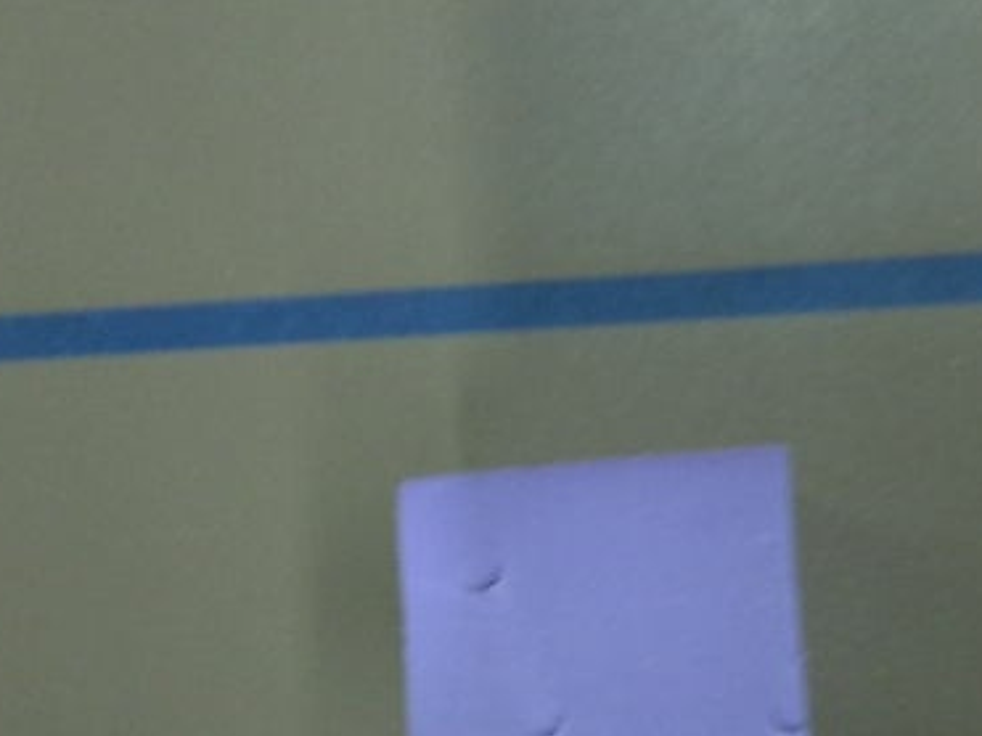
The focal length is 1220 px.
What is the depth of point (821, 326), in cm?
24.4
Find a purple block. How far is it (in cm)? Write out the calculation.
Location: (599, 610)
Opposite edges: (406, 672), (800, 647)
Span in pixels = √((800 − 406)² + (672 − 647)²) = 395 px
True span ≈ 6.0 cm
Distance = focal length × true span / span in pixels = 1220 × 6.0 / 395 = 18.5 cm
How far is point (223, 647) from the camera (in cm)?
25.4
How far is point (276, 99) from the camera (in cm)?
26.1
